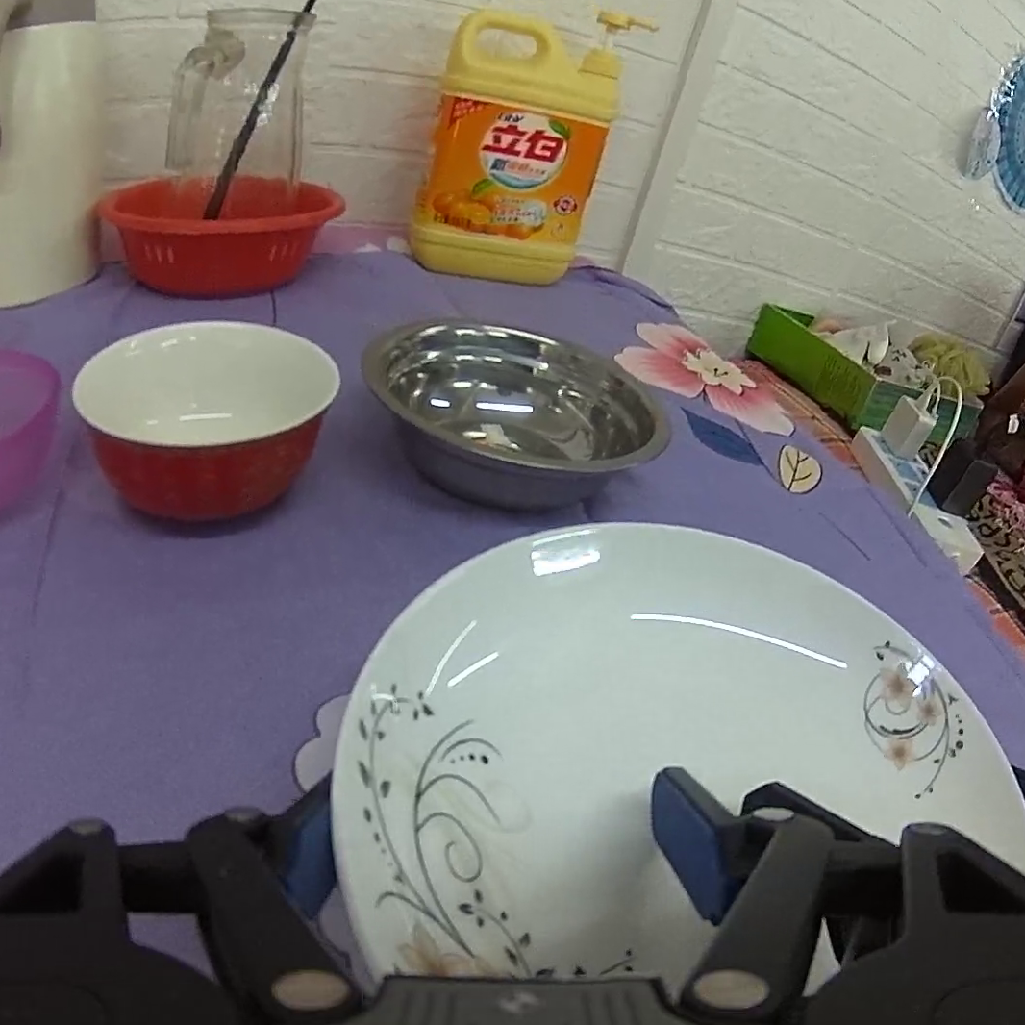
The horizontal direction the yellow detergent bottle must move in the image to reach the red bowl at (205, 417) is left.
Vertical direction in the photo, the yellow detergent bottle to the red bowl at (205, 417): down.
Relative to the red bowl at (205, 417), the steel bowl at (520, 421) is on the right in the image.
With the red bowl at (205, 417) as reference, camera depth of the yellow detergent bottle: farther.
